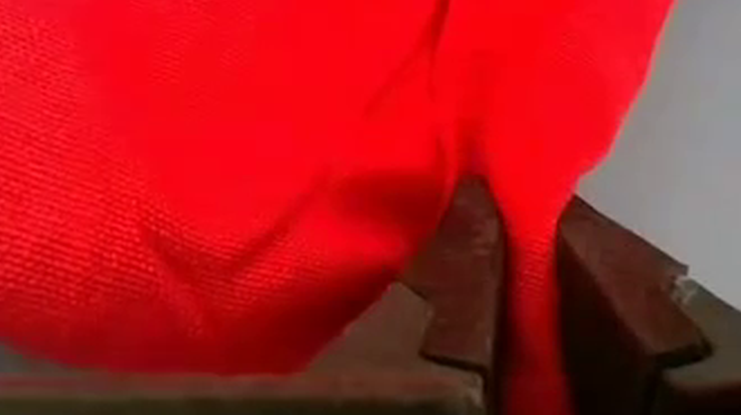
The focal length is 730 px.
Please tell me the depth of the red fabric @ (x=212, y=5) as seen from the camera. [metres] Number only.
0.109
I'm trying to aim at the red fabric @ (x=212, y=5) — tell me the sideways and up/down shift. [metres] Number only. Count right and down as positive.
(-0.045, -0.032)
